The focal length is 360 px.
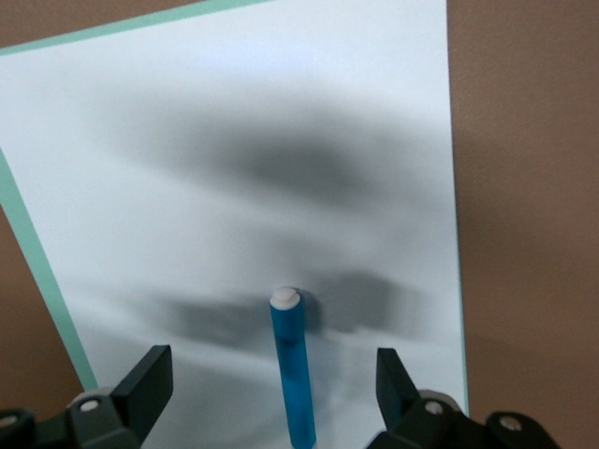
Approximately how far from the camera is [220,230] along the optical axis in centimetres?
18.1

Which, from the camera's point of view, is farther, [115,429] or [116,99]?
[116,99]

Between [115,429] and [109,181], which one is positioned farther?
[109,181]

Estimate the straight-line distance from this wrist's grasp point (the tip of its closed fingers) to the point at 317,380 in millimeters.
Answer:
54

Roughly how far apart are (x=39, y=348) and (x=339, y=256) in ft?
0.60

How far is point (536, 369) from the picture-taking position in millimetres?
199

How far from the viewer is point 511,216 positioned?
17.4cm

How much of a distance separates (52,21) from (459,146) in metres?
0.19

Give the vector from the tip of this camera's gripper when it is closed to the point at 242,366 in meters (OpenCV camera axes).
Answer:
(-0.023, 0.020, 0.041)

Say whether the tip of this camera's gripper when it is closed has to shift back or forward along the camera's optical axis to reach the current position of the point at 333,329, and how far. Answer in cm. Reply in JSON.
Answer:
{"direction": "forward", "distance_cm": 3.1}

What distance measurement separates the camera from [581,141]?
163 mm

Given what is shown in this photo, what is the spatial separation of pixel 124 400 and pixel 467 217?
161 millimetres

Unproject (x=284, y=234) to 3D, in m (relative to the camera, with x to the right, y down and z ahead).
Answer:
(-0.009, 0.004, 0.180)

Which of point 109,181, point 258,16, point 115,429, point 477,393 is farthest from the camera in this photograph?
point 477,393

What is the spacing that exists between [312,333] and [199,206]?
90 mm

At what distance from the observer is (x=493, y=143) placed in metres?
0.16

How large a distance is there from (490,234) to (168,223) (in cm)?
16.0

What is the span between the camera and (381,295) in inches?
7.39

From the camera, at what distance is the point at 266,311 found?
0.635 ft

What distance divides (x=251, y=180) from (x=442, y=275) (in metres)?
0.11

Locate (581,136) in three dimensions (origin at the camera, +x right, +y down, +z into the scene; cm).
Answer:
(12.7, -4.1, 16.2)

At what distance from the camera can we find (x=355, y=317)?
19.2 cm

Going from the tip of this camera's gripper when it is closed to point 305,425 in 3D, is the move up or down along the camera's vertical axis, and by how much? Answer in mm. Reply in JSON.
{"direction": "down", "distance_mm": 53}

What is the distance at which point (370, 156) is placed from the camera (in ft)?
0.55

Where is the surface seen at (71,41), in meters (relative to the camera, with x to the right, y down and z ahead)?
(-0.101, -0.081, 0.158)

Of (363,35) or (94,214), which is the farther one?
(94,214)

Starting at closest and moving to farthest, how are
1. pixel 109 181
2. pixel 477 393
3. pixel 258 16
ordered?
pixel 258 16 < pixel 109 181 < pixel 477 393
